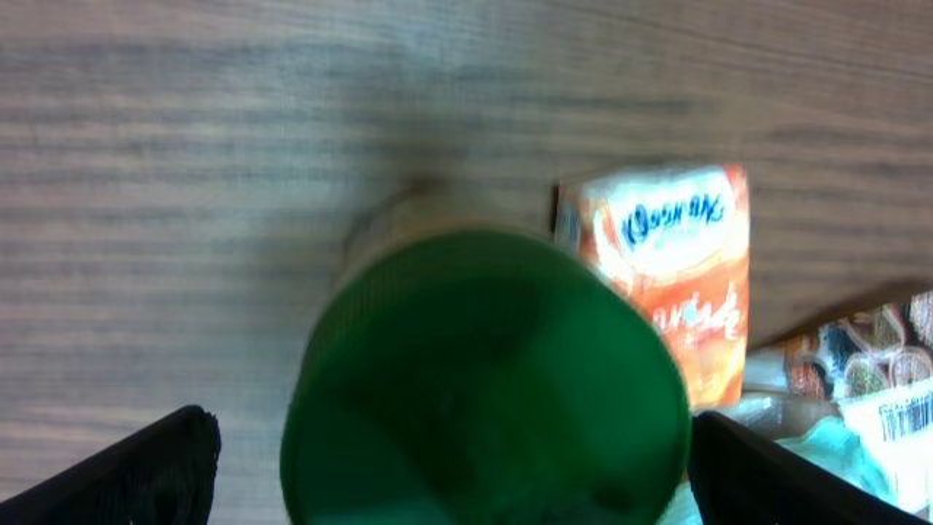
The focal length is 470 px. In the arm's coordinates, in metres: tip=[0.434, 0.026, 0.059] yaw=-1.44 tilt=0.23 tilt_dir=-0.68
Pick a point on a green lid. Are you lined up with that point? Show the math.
Green lid: at (487, 410)
Where the gripper would land: (461, 434)
Gap right in the picture ≈ 0.001 m
Gap up in the picture ≈ 0.017 m
Picture right, in the arm's axes = (cos(yaw), sin(yaw)) = (cos(-1.44), sin(-1.44)) = (0.130, -0.991)
Picture up, in the arm's axes = (-sin(yaw), cos(yaw)) = (0.991, 0.130)
Move = gap right × picture right + gap up × picture up = 0.001 × (0.130, -0.991) + 0.017 × (0.991, 0.130) = (0.017, 0.001) m
Target = tip + move = (0.434, 0.026) + (0.017, 0.001) = (0.451, 0.027) m
Length of the move = √(0.017² + 0.001²) = 0.017 m
Lined up (within 0.02 m)? 0.017 < 0.02, so yes
